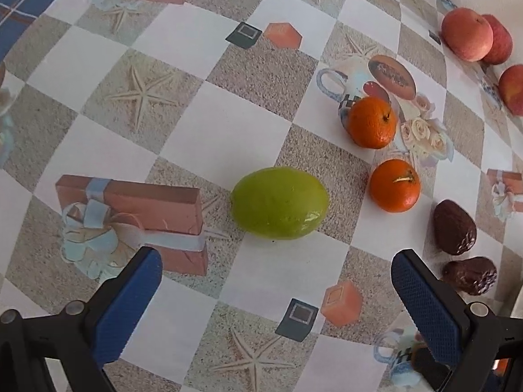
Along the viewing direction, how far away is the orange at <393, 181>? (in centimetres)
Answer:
16.2
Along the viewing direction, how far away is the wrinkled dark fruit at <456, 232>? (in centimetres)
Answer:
17.0
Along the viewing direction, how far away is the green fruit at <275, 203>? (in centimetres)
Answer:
13.2
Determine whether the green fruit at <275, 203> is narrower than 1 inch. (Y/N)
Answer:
N
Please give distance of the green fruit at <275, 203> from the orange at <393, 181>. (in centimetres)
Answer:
8.0
